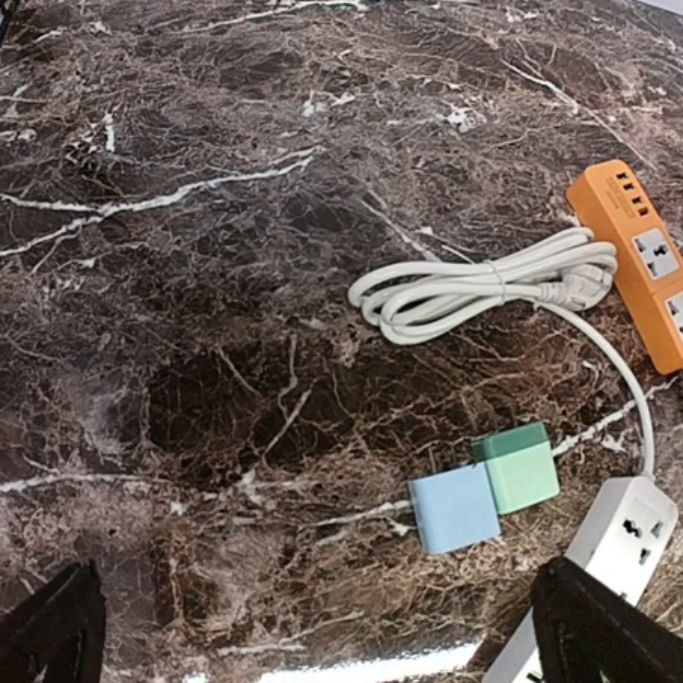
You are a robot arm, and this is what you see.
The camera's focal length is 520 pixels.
**To approach the green cube seen at (517, 454) from its side facing toward the gripper, should you come in from the right or left, in the camera's view? Answer in JSON.**
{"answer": "left"}

**If the image were wrongly displayed as its mirror image, which way would one look from the orange power strip seen at (659, 291) to find the green cube seen at (517, 454), right or left? Answer in JSON.**
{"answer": "right"}

